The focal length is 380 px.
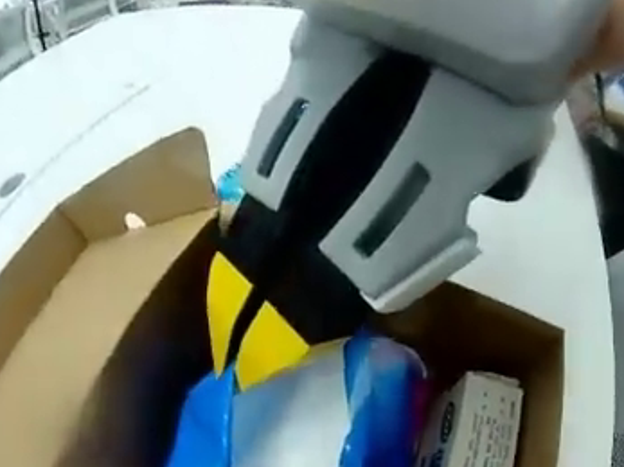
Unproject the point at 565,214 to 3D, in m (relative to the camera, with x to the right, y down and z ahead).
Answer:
(0.246, -0.031, 0.315)

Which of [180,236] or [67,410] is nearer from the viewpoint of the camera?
[67,410]

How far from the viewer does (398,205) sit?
9.3 centimetres

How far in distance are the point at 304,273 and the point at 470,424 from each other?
8.7 cm

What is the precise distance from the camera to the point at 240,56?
0.521 meters

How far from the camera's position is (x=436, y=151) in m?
0.085

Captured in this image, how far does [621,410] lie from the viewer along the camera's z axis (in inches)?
7.84

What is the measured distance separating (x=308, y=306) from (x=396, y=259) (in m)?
0.029

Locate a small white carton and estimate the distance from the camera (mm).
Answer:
(473, 451), 113 mm

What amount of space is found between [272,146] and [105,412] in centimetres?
10.4

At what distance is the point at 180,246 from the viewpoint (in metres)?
0.143

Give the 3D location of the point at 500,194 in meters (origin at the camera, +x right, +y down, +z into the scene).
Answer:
(0.051, -0.013, 0.095)

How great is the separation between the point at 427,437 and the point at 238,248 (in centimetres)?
11.3

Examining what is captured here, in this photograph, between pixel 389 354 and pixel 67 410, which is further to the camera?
pixel 389 354

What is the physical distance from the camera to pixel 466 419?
12.2 centimetres

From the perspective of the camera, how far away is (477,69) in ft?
0.222

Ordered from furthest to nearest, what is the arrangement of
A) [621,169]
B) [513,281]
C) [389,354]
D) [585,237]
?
1. [621,169]
2. [585,237]
3. [513,281]
4. [389,354]

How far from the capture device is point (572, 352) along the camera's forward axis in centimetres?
21.0

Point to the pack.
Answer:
[297,433]
